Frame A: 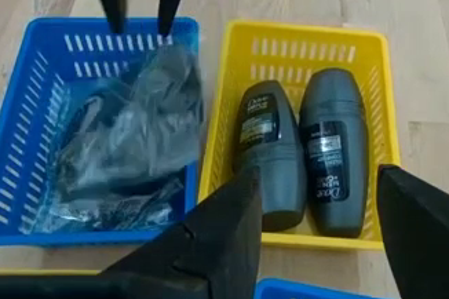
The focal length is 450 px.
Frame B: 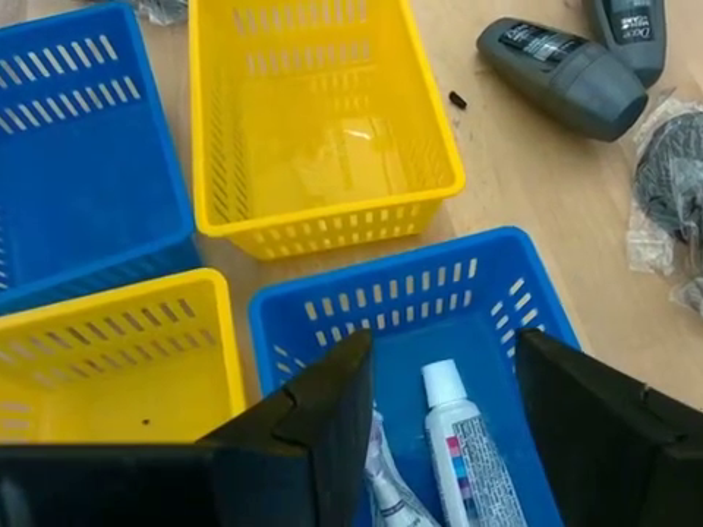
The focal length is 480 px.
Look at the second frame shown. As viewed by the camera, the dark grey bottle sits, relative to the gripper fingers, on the right.
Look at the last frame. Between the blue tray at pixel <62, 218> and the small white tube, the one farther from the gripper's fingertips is the blue tray.
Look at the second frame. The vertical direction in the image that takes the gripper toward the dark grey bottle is up.
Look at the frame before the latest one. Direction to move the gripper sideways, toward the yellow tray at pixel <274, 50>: left.
